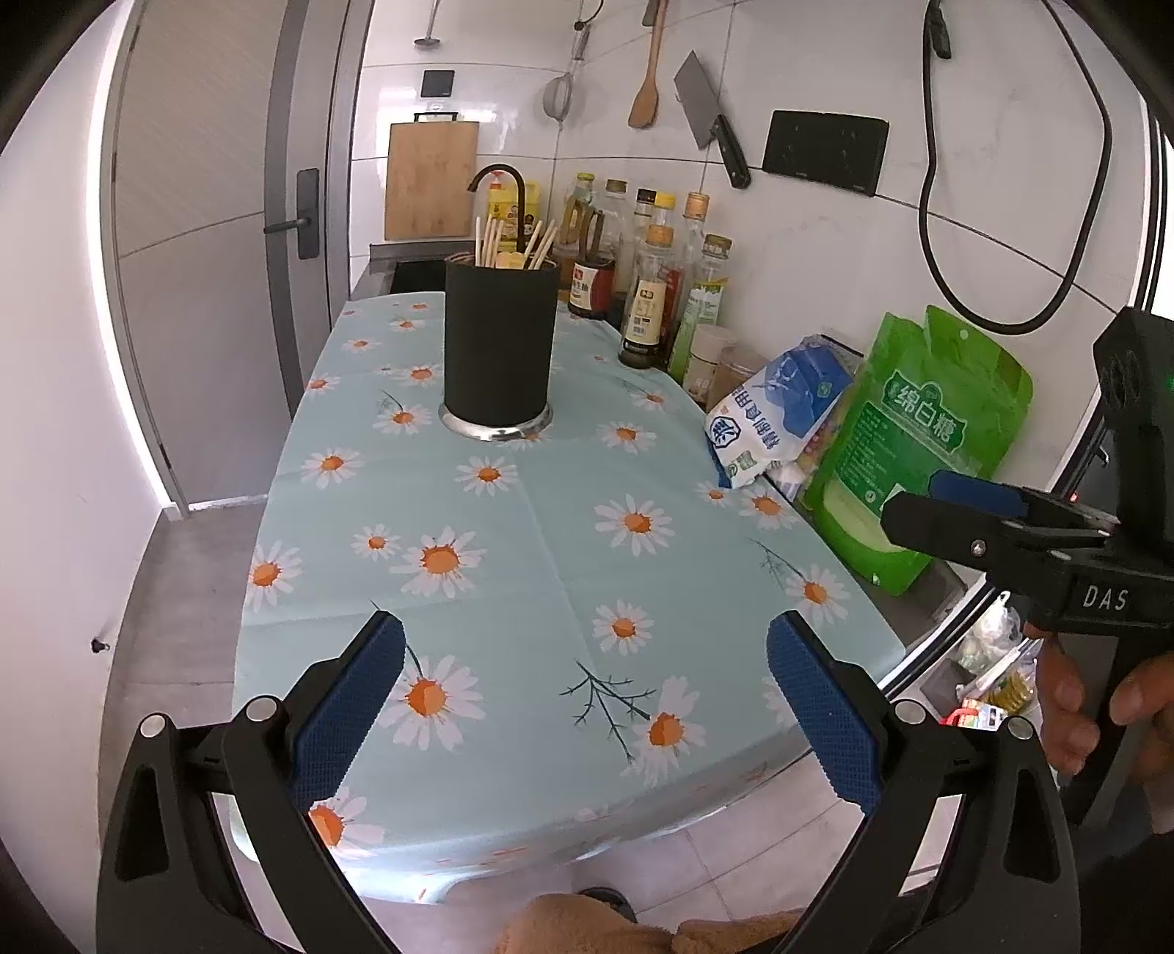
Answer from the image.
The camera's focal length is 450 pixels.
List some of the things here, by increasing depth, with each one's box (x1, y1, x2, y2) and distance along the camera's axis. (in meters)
1. green sugar bag: [803, 306, 1033, 594]; 0.272 m
2. black cylindrical container: [444, 255, 559, 440]; 0.363 m
3. white blue salt bag: [706, 338, 852, 488]; 0.427 m
4. glass sauce bottle: [674, 192, 710, 324]; 0.509 m
5. glass sauce bottle: [667, 234, 732, 383]; 0.511 m
6. glass sauce bottle: [652, 192, 682, 362]; 0.550 m
7. glass sauce bottle: [619, 225, 674, 369]; 0.554 m
8. wooden spatula: [628, 0, 668, 128]; 0.609 m
9. glass sauce bottle: [601, 179, 635, 329]; 0.671 m
10. glass sauce bottle: [550, 172, 596, 302]; 0.731 m
11. wooden cutting board: [384, 120, 479, 240]; 0.958 m

